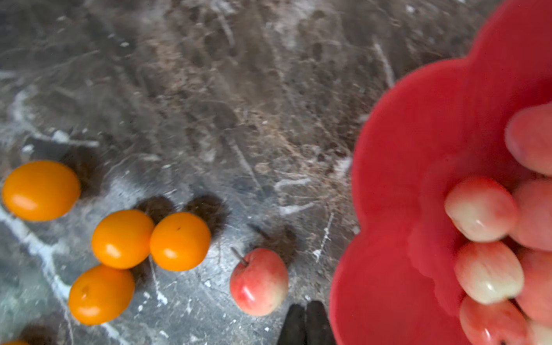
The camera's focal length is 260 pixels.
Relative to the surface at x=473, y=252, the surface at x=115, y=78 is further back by 3.2 cm.
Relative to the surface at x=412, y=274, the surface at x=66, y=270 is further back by 3.0 cm.
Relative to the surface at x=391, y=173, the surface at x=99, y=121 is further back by 4.3 cm.
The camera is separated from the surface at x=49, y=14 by 17.6 cm.
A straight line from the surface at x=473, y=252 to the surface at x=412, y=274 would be 4.1 cm long.
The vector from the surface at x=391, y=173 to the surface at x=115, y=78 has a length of 17.8 cm.
